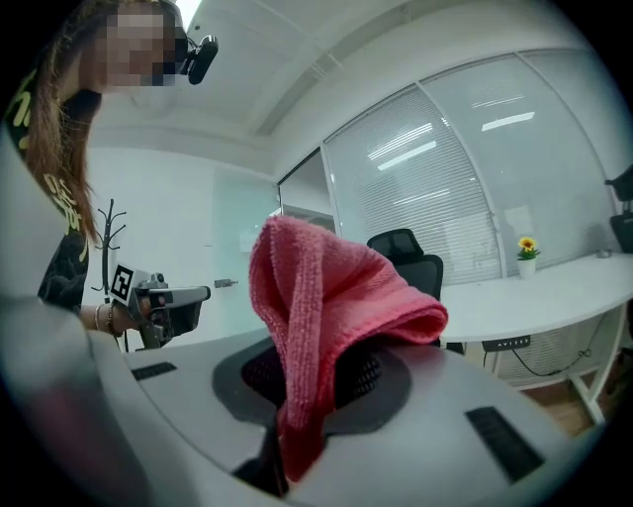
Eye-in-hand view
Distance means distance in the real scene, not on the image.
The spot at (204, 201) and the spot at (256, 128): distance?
roughly 64.2 inches
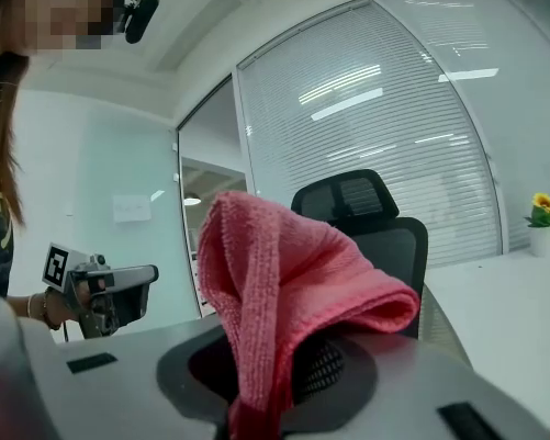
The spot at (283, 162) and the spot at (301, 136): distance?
roughly 6.3 inches
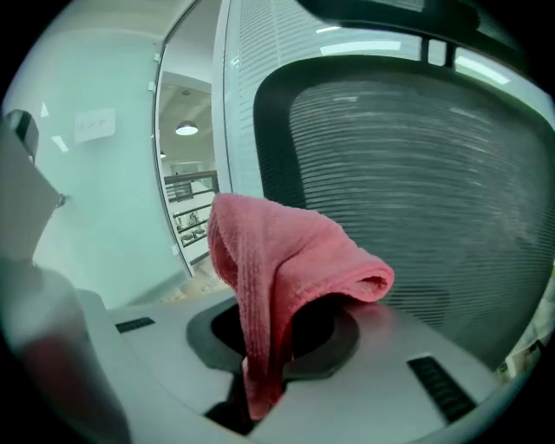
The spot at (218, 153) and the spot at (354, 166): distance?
roughly 13.5 inches
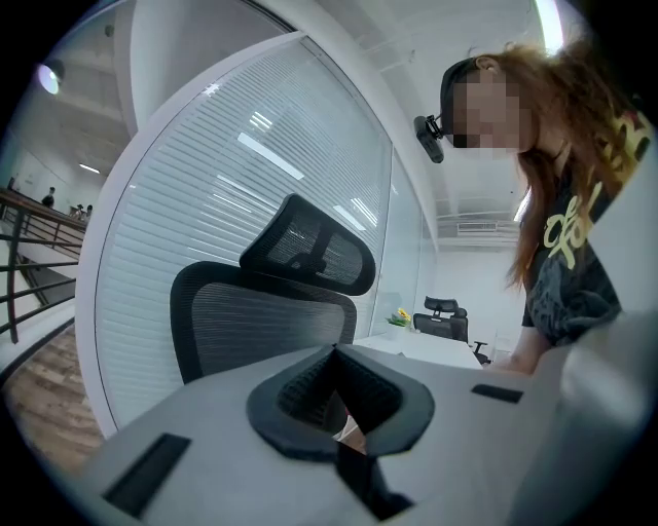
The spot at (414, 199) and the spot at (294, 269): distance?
roughly 73.9 inches
